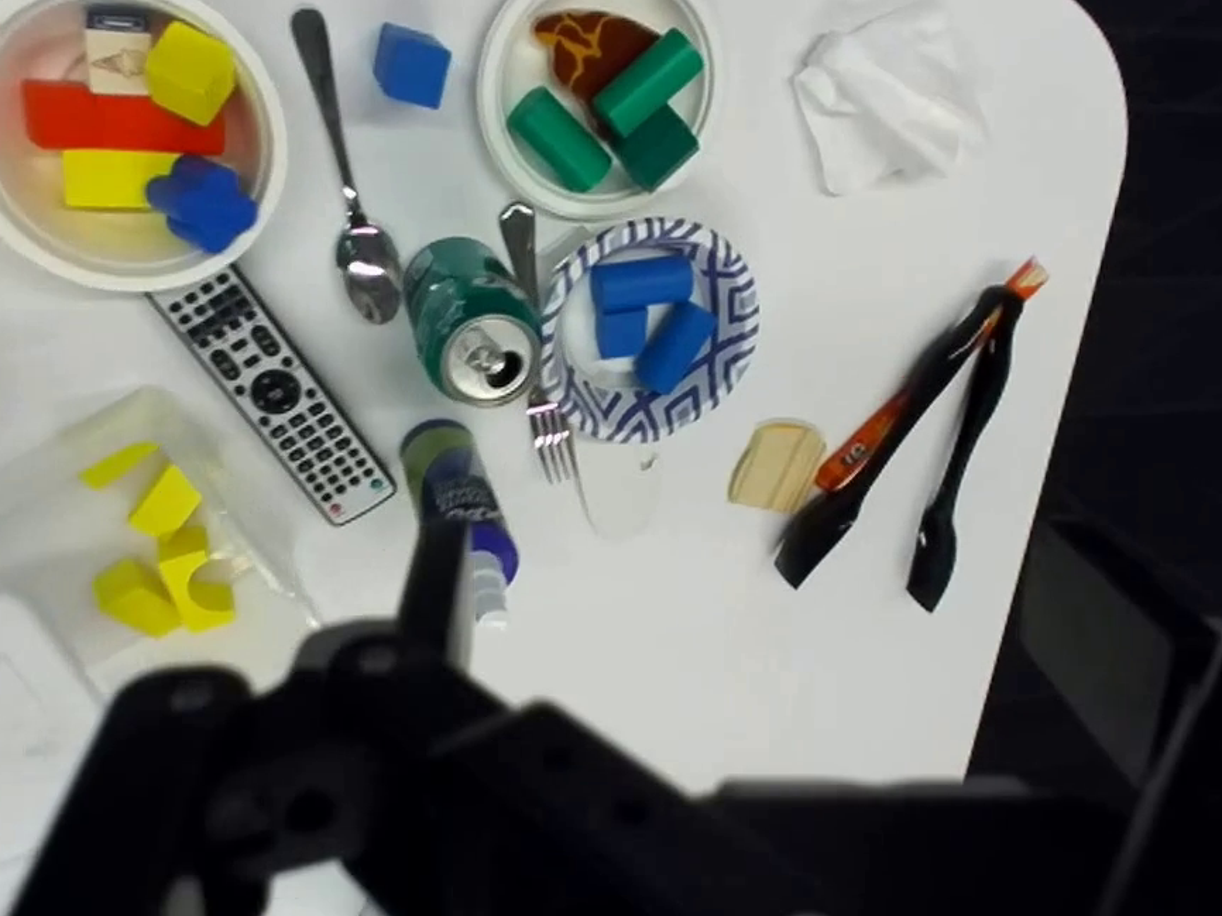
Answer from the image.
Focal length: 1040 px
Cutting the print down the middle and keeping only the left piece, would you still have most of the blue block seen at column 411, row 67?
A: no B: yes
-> B
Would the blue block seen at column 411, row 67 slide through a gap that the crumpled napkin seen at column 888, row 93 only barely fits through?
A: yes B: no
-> A
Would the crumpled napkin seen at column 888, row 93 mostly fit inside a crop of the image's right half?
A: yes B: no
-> A
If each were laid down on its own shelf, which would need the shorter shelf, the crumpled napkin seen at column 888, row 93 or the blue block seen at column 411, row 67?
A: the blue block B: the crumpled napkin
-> A
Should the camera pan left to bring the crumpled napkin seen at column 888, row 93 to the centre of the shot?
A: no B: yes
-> A
